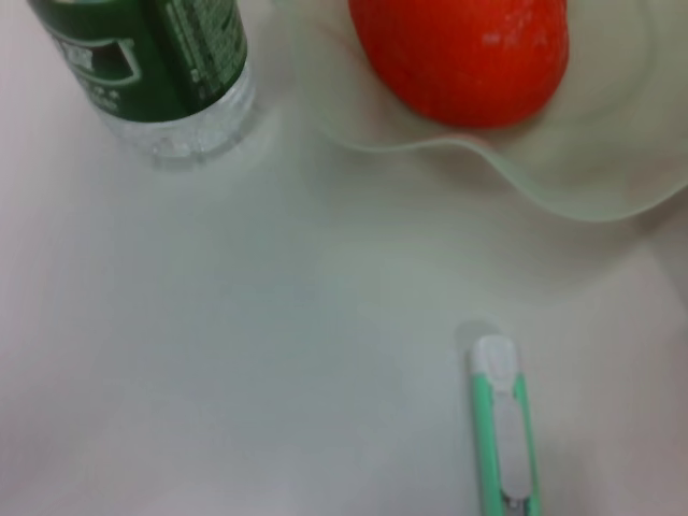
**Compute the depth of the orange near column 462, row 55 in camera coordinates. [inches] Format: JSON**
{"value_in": 8}

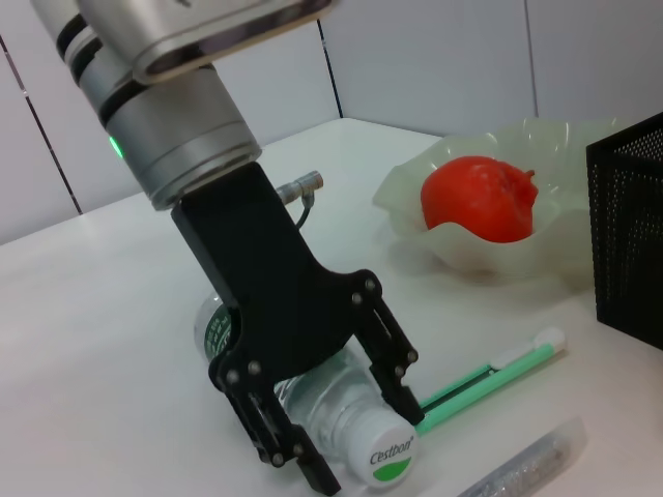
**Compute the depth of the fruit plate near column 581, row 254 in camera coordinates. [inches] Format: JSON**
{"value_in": 16}

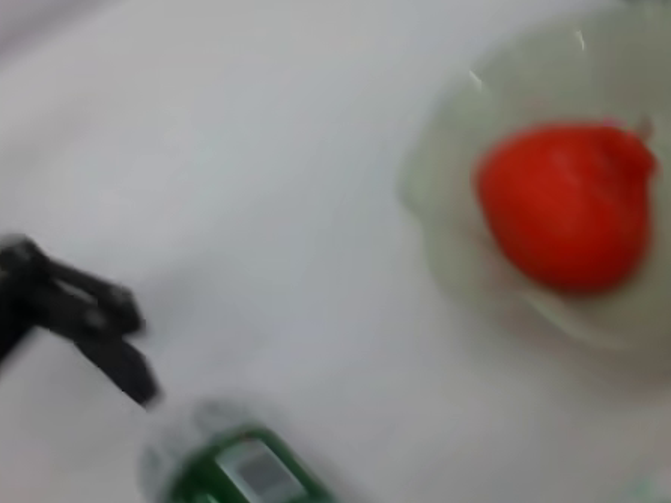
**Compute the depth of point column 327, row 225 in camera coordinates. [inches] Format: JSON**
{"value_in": 20}

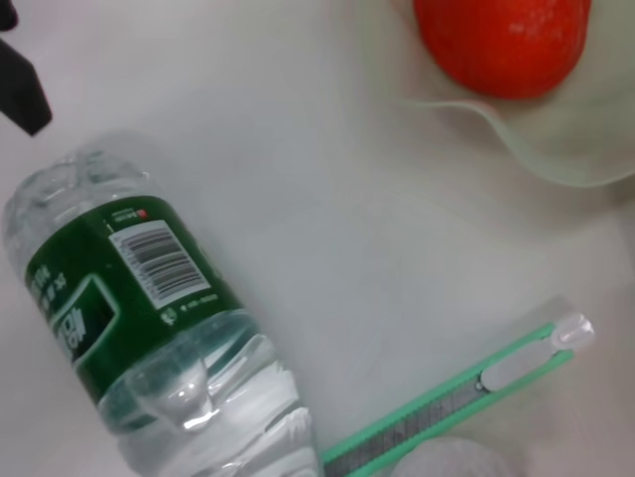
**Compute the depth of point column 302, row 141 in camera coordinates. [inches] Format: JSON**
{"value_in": 11}

